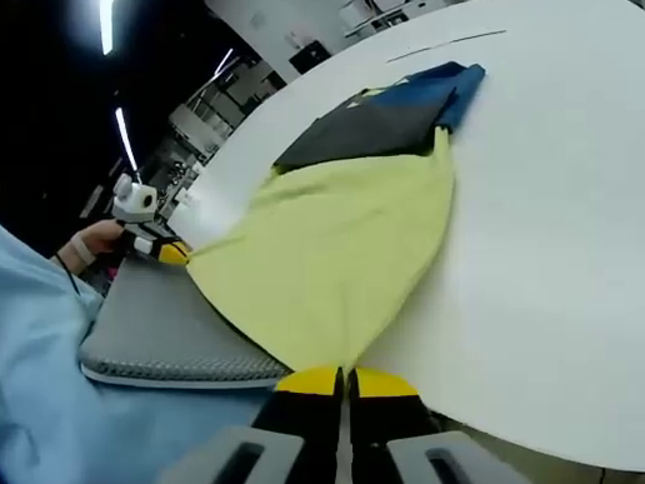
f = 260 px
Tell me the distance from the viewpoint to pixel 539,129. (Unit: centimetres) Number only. 14.0
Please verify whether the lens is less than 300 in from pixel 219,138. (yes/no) Yes.
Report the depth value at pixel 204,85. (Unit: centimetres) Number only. 451.6
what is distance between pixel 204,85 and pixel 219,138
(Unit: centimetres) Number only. 127.4
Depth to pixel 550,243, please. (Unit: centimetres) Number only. 10.4
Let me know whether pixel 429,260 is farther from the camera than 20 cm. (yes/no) No.
